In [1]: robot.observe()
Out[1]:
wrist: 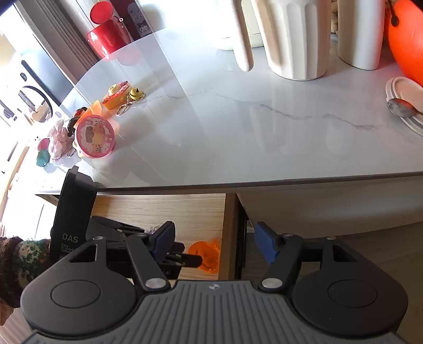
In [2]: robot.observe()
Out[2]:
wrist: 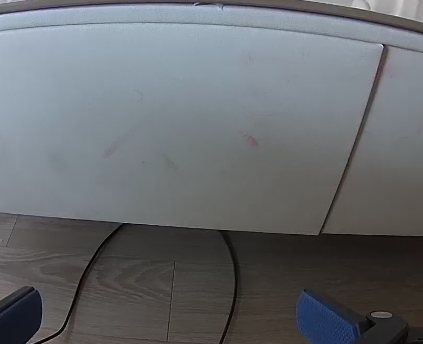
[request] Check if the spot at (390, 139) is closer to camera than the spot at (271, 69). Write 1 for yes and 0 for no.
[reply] 0
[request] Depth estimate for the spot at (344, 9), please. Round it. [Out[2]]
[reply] Roughly 24 centimeters from the viewpoint.
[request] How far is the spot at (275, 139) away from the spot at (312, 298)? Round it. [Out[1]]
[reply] Looks like 12 centimeters.
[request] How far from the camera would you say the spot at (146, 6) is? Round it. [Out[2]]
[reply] 24 centimeters.
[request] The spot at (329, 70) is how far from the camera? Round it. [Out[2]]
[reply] I'd say 27 centimeters.
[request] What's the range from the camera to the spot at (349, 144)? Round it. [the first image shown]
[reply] It's roughly 13 centimeters from the lens.
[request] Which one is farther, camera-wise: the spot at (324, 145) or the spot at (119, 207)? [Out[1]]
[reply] Farther: the spot at (119, 207)
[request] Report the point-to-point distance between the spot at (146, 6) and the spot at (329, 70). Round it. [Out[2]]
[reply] Just about 14 centimeters.
